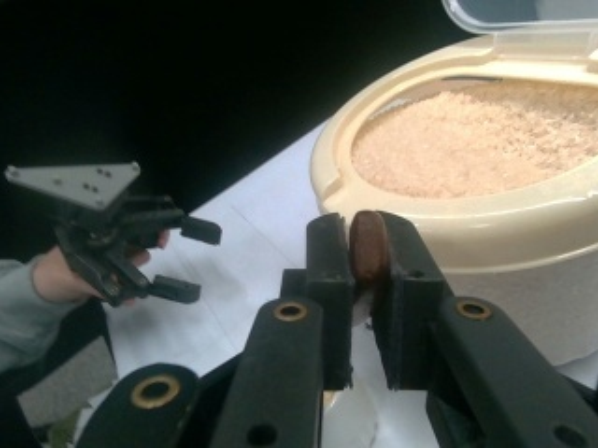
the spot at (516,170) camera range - 20 cm.
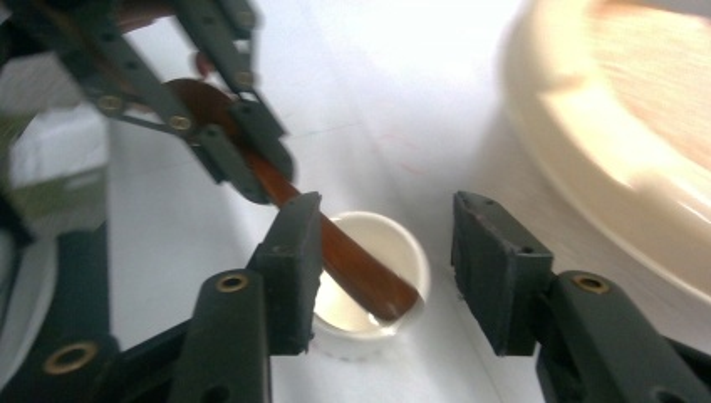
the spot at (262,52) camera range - 35 cm.
